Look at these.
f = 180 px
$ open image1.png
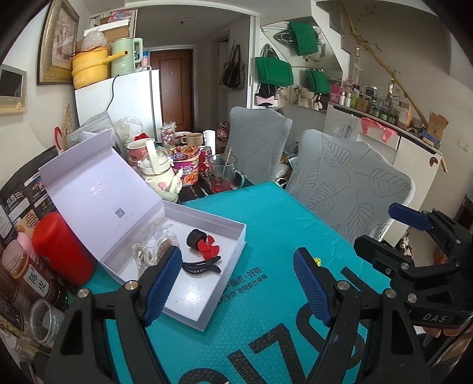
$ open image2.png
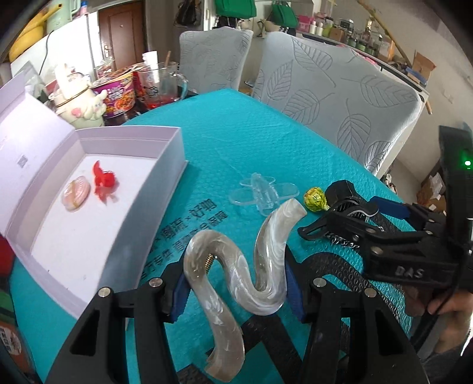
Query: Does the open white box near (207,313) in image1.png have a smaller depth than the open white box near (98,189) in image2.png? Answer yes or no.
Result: No
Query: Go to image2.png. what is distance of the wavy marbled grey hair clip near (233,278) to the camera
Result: 9.3 centimetres
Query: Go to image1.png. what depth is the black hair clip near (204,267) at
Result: 32.5 centimetres
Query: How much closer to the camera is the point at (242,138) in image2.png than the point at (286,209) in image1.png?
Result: 21.2 centimetres
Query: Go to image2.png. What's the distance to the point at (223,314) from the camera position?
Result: 8.1 centimetres
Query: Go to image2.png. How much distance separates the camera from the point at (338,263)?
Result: 16.5 centimetres
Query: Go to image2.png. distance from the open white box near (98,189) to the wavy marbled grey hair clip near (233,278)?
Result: 22.1 centimetres
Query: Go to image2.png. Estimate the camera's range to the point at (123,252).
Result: 12.0 centimetres
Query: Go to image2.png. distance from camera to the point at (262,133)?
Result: 28.5 centimetres
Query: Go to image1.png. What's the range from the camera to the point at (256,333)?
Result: 23.8 centimetres
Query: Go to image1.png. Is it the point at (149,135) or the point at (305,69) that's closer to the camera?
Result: The point at (149,135)
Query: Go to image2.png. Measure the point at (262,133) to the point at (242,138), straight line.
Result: 3.7 centimetres
